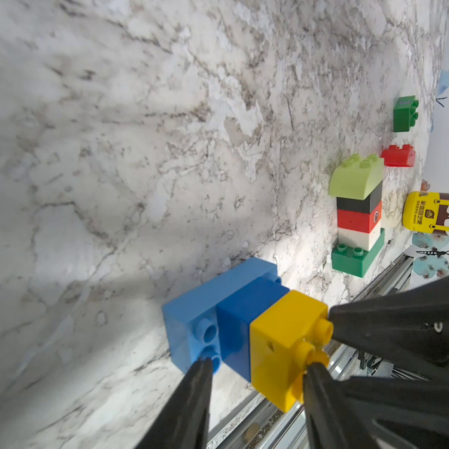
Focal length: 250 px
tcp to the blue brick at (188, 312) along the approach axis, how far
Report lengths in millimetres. 20 millimetres
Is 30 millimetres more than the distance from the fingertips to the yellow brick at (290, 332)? yes
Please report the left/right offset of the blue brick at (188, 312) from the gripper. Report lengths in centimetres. left: 2.9 centimetres
